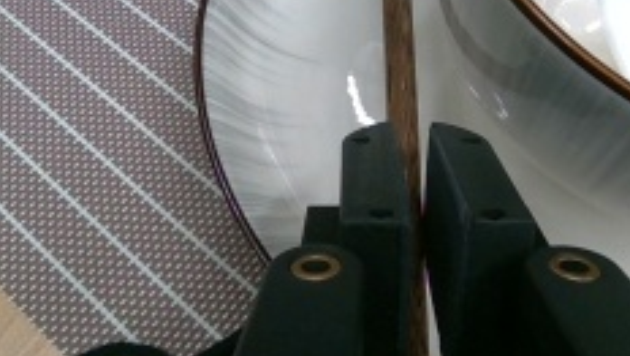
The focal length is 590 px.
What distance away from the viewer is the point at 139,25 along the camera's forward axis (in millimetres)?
173

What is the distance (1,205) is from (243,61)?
71mm

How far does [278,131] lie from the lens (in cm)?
14.0

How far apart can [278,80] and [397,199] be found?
0.241ft

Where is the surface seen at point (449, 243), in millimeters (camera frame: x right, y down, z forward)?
(19, 9, 83)

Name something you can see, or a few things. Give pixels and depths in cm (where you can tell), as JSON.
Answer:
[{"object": "bowl", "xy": [571, 99], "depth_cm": 8.0}, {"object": "slim brown wooden chopstick", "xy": [397, 33]}]

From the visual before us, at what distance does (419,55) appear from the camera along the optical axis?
0.510 feet

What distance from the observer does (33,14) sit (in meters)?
0.18

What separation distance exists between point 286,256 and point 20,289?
3.78 inches

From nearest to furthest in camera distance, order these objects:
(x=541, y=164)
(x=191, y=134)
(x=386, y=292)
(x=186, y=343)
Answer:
(x=386, y=292)
(x=541, y=164)
(x=186, y=343)
(x=191, y=134)

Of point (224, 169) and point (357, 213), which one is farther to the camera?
point (224, 169)

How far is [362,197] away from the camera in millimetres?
83

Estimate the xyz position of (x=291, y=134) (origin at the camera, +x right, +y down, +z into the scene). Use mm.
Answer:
(-5, -11, 143)

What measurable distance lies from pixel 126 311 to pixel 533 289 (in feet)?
0.33

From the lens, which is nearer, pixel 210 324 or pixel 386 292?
pixel 386 292

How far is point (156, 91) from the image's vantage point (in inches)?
6.45

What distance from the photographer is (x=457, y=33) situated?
0.11 meters

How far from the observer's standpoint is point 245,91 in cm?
13.8
